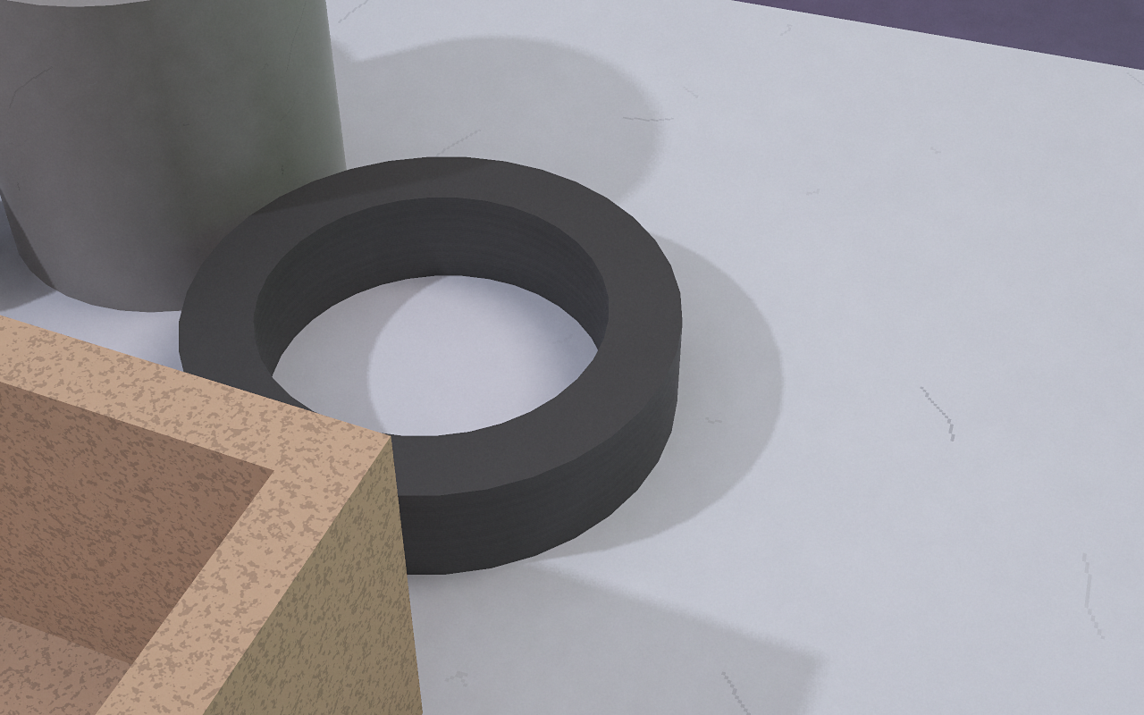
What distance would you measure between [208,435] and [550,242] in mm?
137

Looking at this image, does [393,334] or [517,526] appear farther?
[393,334]

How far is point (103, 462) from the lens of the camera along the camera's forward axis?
0.254m

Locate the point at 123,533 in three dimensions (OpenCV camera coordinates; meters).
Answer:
(-0.076, 0.030, 0.266)

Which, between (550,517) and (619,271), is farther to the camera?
(619,271)

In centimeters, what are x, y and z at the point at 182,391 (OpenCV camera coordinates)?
(-6.1, 0.5, 24.8)

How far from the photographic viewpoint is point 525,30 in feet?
1.513

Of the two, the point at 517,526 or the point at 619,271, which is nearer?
the point at 517,526

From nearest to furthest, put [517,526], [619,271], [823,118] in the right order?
[517,526], [619,271], [823,118]

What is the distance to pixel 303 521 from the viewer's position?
0.229m

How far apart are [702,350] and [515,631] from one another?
0.089m

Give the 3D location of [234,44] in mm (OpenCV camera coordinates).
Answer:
(-71, -66, 334)

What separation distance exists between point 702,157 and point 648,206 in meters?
0.026

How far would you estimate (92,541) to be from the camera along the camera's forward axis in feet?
0.892

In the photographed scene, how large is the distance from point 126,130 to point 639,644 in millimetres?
153

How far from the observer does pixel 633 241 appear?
13.94 inches

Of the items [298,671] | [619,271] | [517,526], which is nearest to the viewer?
[298,671]

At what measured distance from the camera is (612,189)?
0.407m

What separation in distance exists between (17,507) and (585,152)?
0.193 m

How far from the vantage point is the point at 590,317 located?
363mm

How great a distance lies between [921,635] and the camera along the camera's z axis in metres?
0.306

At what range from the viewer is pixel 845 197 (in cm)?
40.5

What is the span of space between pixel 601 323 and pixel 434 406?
0.042 meters
